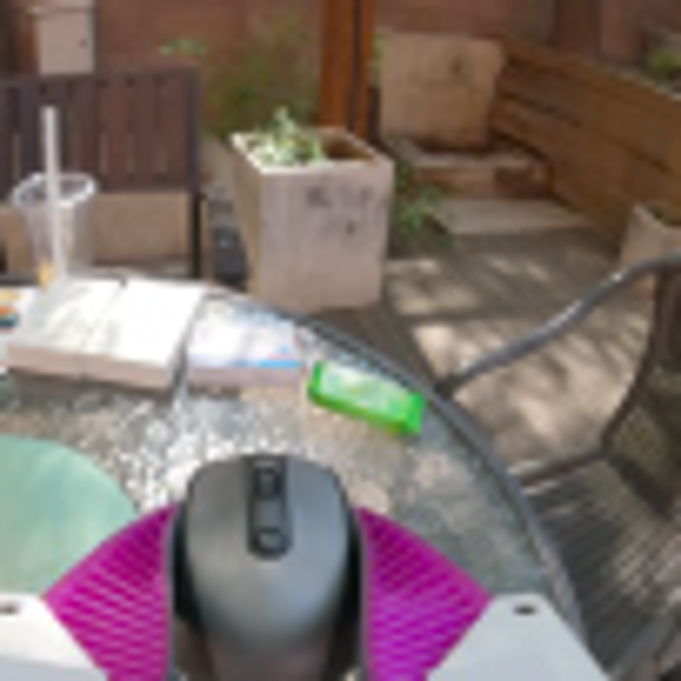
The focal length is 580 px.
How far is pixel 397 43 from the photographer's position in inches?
122.73

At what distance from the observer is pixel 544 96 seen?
121.54 inches

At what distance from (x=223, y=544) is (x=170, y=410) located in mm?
342

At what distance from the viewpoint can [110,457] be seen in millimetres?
397

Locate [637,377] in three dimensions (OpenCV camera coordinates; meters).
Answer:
(0.504, 0.068, 0.893)

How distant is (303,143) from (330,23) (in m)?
0.57

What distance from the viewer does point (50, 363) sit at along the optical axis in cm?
45.5

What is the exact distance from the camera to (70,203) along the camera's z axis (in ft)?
1.67

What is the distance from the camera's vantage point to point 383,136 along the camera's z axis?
338.9 cm

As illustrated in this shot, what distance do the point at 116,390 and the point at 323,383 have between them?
17.1cm

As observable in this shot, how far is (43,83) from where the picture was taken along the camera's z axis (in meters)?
1.00

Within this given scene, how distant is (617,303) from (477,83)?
186.9 centimetres

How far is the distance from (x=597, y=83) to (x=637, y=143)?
42.1 centimetres

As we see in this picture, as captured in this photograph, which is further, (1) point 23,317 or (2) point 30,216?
(2) point 30,216

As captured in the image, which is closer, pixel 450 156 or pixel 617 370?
pixel 617 370

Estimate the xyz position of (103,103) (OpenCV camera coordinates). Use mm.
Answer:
(-481, -490, 1066)

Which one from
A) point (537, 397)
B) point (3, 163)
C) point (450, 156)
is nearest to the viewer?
point (3, 163)

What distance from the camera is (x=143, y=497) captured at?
37.1cm

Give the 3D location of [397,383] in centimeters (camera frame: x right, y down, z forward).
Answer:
(4.7, 3.6, 47.9)

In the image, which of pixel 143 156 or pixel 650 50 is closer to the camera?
pixel 143 156

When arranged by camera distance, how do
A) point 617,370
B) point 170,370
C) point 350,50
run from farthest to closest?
point 350,50 > point 617,370 > point 170,370

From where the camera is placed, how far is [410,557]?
126mm

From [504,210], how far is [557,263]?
2.006 ft
